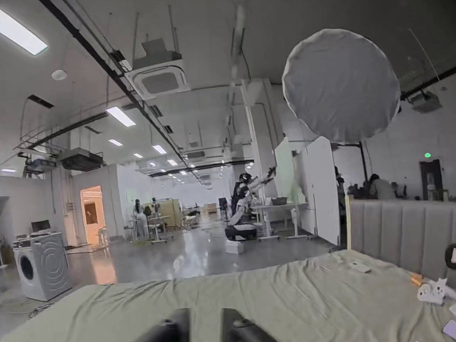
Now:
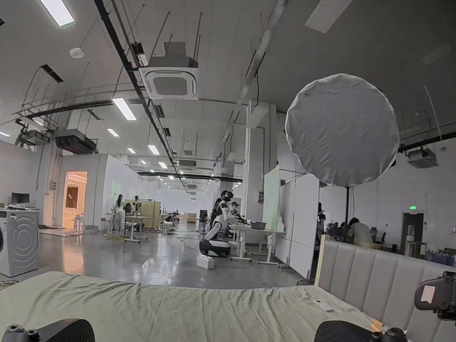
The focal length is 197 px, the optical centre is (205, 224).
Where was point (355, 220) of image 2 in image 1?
[375, 176]
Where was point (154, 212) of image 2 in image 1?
[174, 209]
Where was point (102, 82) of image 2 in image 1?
[92, 97]
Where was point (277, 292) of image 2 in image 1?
[312, 262]
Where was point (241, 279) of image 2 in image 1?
[273, 258]
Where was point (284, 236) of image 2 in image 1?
[307, 206]
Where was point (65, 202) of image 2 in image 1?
[85, 220]
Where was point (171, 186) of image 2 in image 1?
[185, 181]
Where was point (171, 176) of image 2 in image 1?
[183, 172]
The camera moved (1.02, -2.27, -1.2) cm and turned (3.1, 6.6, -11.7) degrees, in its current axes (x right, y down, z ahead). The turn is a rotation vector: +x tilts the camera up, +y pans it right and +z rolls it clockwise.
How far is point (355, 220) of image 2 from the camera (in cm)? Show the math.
Match in image 1: (375, 176)
Lens distortion: too large to triangulate
Estimated depth: about 341.4 cm
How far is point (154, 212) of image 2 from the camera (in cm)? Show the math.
Match in image 1: (174, 209)
Lens distortion: small
Without the rotation = (174, 209) rotated by (-3.1, -6.6, 11.7) degrees = (153, 211)
Disparity in x = 153 - 154 = -1 px, too small to triangulate
Estimated depth: about 727.6 cm
